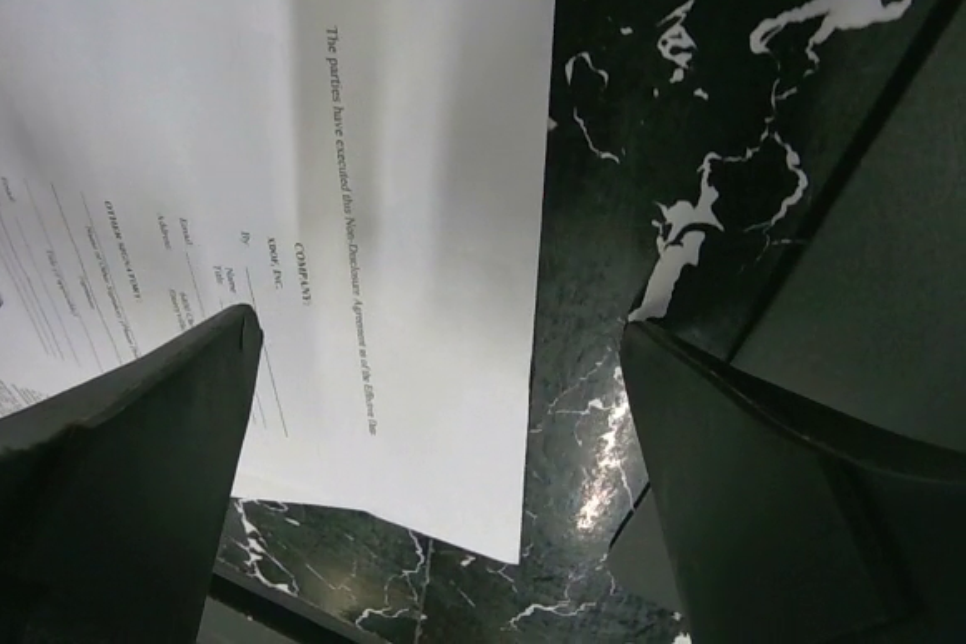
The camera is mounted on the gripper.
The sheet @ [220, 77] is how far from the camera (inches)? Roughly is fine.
I'd say 6 in.
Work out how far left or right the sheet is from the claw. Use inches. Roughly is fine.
Probably 2 in left.
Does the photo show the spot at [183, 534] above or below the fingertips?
In the photo, the spot at [183, 534] is below the fingertips.
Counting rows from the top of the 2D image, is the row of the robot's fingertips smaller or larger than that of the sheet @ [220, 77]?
The row number is larger for the robot's fingertips.
